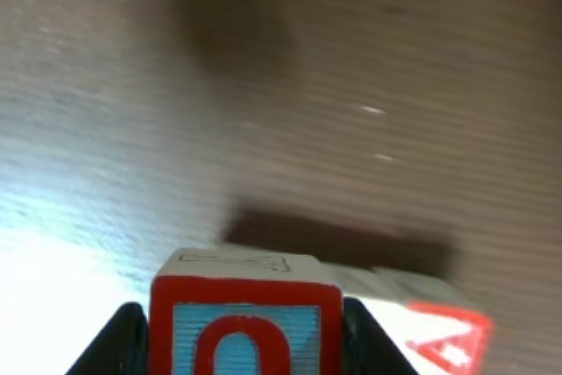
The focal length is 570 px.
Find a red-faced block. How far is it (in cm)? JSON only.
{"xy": [246, 302], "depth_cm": 8.2}
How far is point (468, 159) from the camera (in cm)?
21.2
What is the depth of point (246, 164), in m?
0.20
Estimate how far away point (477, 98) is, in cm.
20.9
